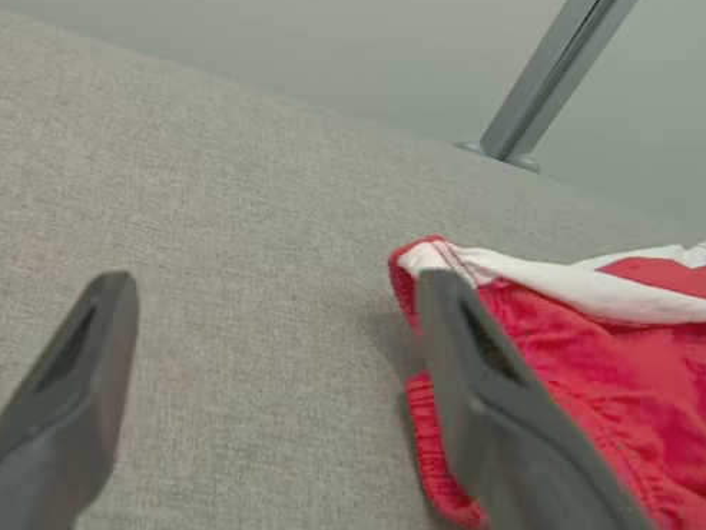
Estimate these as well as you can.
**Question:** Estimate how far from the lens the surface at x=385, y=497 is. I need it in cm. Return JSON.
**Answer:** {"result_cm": 22.7}

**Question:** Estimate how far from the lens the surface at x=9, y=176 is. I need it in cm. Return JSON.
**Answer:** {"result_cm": 26.0}

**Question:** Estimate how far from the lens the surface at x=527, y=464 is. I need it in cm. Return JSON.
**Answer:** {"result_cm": 7.4}

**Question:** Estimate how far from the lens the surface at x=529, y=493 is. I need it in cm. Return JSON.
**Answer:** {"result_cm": 7.2}

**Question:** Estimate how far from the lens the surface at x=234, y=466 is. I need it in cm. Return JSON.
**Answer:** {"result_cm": 21.3}

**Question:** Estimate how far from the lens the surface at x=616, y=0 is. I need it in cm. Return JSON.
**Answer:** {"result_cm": 68.7}

